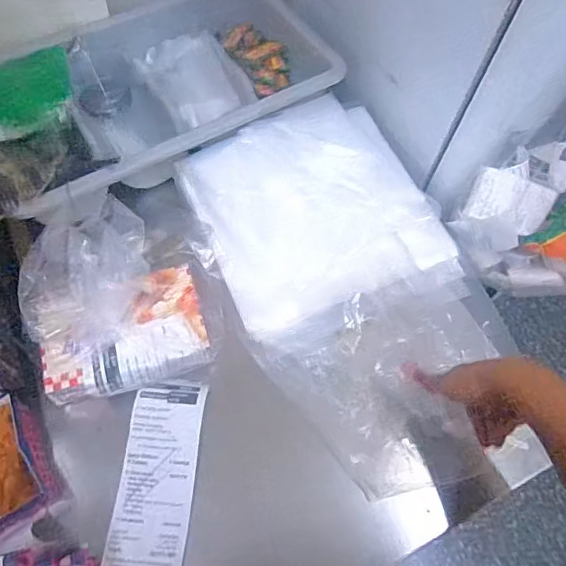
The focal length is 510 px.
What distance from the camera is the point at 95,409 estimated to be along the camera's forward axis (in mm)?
581

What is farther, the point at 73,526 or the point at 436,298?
the point at 436,298

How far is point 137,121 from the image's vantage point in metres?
0.753

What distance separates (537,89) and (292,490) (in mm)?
510

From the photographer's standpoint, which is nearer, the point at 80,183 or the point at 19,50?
the point at 80,183

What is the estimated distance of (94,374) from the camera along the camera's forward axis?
537mm

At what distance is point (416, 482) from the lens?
21.87 inches

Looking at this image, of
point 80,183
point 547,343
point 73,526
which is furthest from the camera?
point 547,343

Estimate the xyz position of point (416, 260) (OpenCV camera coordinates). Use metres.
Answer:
(0.174, -0.031, 0.664)

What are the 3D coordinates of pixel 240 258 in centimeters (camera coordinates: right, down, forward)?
(-5.3, -3.1, 62.8)

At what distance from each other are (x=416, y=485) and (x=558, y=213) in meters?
0.405

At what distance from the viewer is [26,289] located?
46.3cm

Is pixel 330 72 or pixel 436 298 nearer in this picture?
pixel 436 298

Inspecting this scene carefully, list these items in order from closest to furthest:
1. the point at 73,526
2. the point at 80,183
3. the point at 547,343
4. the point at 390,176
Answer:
the point at 73,526 < the point at 80,183 < the point at 390,176 < the point at 547,343

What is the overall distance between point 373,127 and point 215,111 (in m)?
0.238

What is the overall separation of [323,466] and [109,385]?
247 millimetres

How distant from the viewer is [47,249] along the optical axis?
0.481 m

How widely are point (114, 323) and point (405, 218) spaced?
1.269 feet

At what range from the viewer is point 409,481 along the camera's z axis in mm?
556

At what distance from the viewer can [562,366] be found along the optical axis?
1.557 meters

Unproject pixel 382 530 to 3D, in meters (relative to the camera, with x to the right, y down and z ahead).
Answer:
(0.103, 0.254, 0.544)

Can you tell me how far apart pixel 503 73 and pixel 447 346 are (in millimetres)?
321

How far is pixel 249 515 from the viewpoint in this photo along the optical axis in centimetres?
54.3
